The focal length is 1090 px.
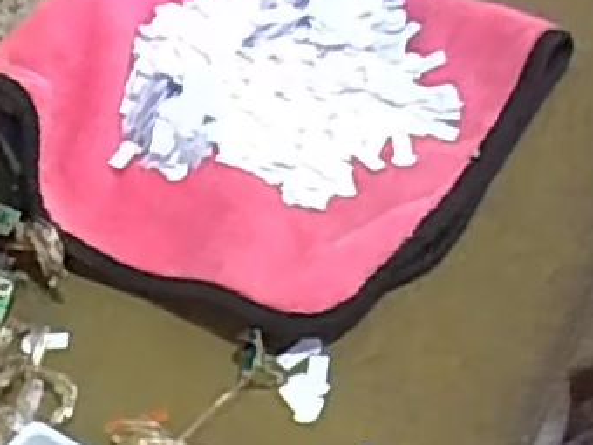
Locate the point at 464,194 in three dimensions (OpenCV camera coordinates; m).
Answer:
(0.064, -0.010, 0.420)

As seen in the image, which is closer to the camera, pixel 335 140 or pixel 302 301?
pixel 302 301

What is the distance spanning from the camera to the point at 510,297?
399mm

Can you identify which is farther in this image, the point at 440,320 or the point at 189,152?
the point at 189,152

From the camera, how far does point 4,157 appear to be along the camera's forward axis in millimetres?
418

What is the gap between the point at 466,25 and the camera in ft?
1.562

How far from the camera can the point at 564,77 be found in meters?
0.463

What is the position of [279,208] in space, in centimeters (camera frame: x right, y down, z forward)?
(-0.6, -0.5, 42.0)

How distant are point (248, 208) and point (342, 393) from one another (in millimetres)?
83

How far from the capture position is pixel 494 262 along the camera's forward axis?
40.8cm

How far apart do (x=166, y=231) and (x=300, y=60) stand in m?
0.100

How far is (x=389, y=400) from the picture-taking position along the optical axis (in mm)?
372

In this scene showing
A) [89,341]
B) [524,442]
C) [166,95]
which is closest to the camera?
[524,442]

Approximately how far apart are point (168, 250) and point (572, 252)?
152 mm

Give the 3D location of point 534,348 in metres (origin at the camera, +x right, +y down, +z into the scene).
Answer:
(0.083, 0.044, 0.386)

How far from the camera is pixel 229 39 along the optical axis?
469 mm

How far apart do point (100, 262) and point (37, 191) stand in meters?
0.037

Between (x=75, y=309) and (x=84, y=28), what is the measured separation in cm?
12.1

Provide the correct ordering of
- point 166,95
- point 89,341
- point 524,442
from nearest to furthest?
point 524,442 → point 89,341 → point 166,95

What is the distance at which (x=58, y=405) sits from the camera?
14.96 inches

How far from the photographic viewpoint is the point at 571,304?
1.302 ft

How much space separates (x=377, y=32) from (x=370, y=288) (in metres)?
0.136

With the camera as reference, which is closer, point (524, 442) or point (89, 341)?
point (524, 442)
